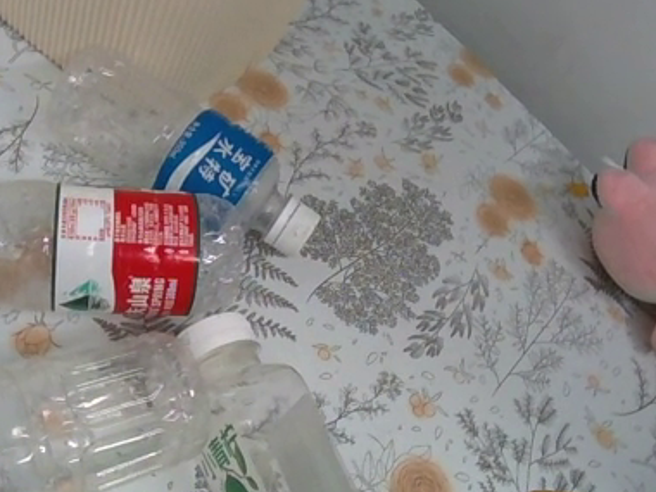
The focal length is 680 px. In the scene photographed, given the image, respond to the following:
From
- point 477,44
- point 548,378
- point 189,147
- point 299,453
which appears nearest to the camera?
point 299,453

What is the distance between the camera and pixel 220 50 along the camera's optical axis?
0.434m

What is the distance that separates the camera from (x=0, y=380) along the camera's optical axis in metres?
0.286

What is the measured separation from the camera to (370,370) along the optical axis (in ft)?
1.325

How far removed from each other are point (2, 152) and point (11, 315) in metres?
0.106

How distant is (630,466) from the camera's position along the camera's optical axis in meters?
0.456

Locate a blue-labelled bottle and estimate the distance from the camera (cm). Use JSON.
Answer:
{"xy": [213, 159], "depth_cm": 36.2}

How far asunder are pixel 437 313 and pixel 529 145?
24.3 cm

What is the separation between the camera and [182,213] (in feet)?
1.045

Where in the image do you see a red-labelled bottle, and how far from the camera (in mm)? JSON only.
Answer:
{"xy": [68, 240], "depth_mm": 294}

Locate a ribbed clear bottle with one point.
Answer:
[14,441]

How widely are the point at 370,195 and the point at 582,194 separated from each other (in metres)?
0.234

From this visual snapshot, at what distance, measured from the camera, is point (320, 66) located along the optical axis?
55.9cm

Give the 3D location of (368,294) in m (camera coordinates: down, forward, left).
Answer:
(0.031, 0.439, -0.025)

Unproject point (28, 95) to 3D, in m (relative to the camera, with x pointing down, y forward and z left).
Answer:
(-0.093, 0.407, 0.184)

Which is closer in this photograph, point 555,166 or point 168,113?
point 168,113

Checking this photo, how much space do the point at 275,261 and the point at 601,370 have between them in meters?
0.254

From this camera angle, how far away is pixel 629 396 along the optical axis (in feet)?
1.629

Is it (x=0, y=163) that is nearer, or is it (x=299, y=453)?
(x=299, y=453)

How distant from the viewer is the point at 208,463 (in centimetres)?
31.3
